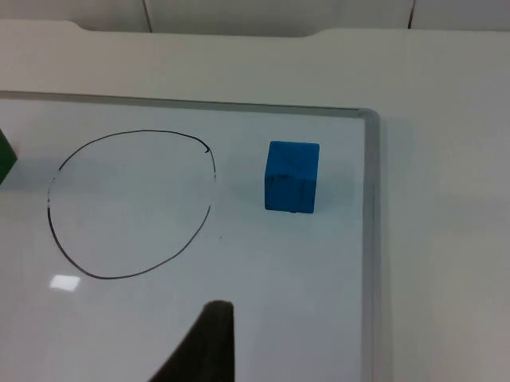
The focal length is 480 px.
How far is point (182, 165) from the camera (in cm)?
53.4
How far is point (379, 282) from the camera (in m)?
0.423
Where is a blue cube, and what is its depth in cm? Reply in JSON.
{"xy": [292, 176], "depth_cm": 44.2}
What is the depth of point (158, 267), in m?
0.447
